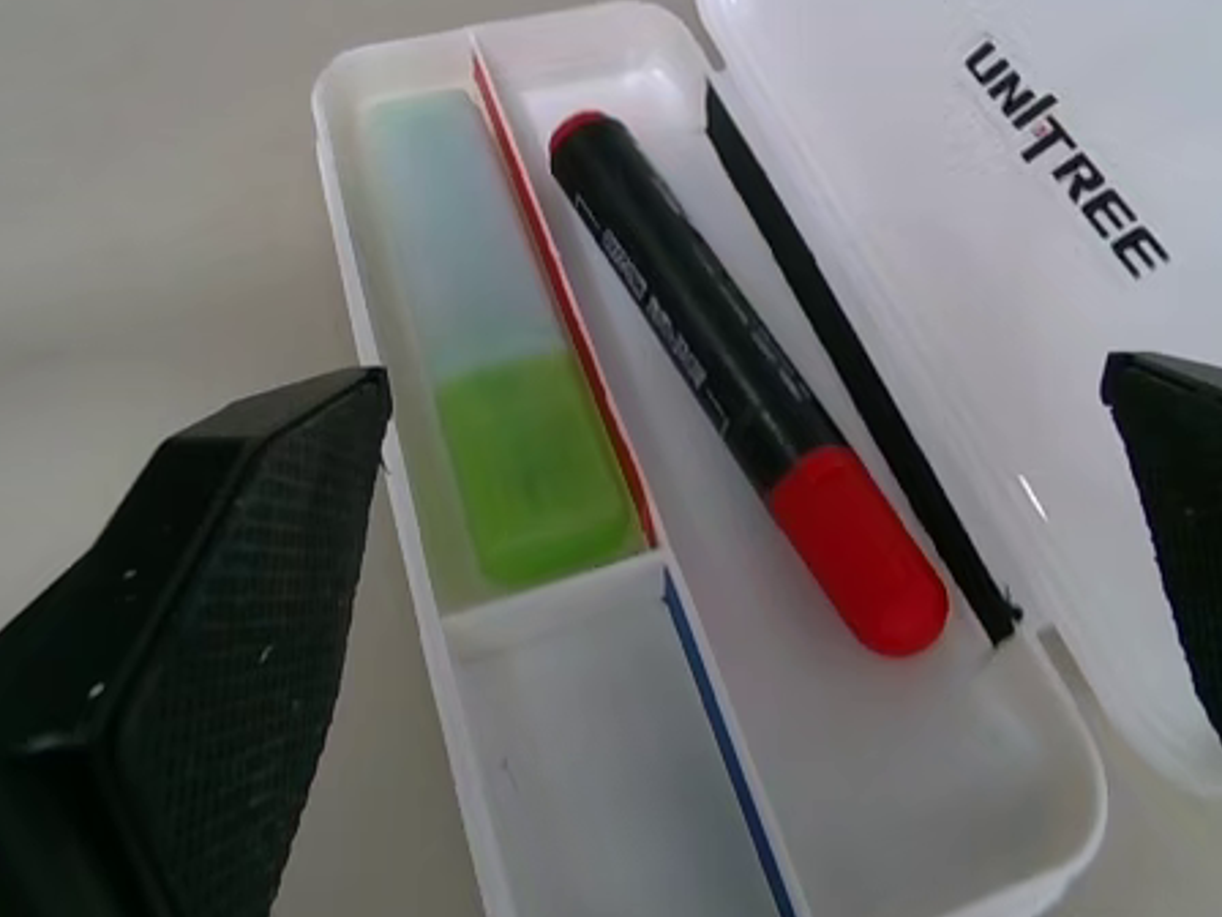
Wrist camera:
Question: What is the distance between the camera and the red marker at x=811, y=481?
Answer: 18.1 cm

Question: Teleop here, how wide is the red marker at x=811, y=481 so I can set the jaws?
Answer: 1.7 cm

